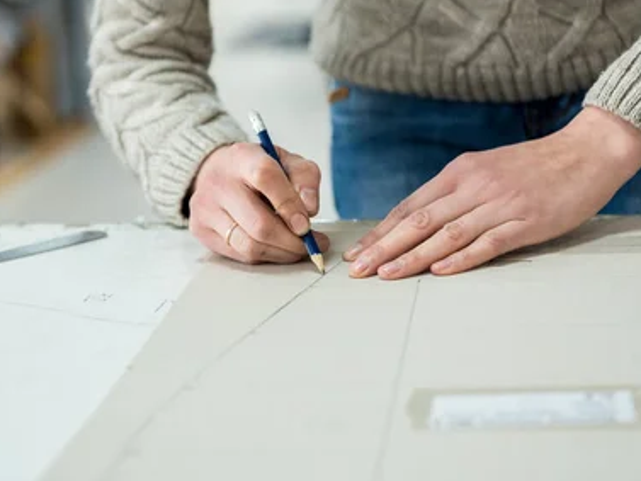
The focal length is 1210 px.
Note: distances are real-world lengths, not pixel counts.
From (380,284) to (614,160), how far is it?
22 cm

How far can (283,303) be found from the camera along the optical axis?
2.73ft

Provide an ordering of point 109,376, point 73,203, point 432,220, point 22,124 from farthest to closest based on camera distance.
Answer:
point 22,124, point 73,203, point 432,220, point 109,376

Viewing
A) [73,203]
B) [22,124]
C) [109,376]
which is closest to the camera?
[109,376]

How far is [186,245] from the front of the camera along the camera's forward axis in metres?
1.00

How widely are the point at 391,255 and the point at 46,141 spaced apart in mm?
3077

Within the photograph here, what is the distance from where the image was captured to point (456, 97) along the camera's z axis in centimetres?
115

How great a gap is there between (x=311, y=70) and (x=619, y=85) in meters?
3.88

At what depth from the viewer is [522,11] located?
1.09 meters

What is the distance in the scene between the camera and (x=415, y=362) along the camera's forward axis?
72 centimetres

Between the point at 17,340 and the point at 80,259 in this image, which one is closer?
the point at 17,340

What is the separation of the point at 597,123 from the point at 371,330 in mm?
291

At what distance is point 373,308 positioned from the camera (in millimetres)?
816

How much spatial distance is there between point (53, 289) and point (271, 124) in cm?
297

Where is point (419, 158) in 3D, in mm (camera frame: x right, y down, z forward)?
(96, -80, 1192)

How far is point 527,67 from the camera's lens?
111 cm

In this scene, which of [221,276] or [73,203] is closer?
[221,276]

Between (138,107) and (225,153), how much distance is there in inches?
4.9

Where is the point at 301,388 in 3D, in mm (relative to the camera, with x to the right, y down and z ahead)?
(-11, 83, 685)

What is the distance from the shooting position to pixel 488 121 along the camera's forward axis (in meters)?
1.16

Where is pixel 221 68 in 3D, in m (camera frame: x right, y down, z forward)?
(-0.40, -0.69, 4.86)

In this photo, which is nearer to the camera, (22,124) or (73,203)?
(73,203)

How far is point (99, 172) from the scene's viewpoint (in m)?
3.48
